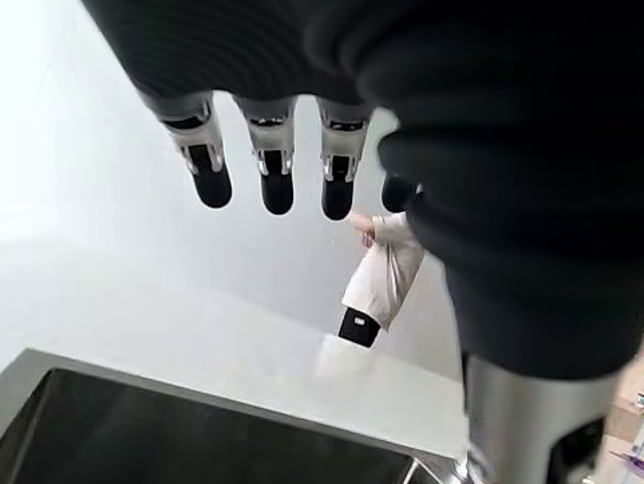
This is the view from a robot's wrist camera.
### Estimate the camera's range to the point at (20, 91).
1.20 metres

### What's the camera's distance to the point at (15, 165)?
1.21 metres

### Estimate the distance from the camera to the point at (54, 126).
1.24 metres

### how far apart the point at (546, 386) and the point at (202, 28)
0.07 metres

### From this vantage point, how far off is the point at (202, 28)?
0.07 metres

